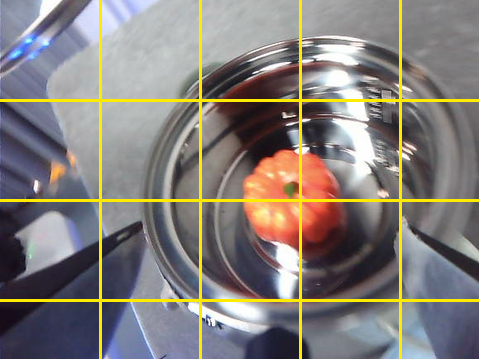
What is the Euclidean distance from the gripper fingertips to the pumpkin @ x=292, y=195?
The fingertips are 0.15 m from the pumpkin @ x=292, y=195.
